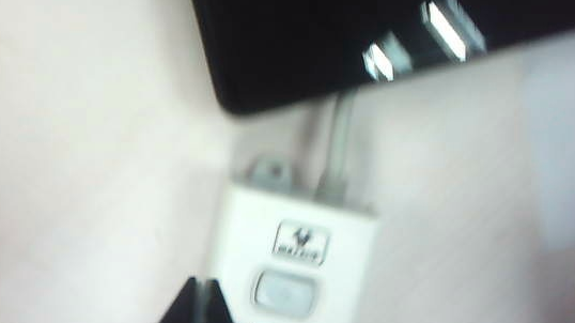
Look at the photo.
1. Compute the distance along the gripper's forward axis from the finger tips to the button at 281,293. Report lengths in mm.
50
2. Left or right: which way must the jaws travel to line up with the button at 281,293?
right
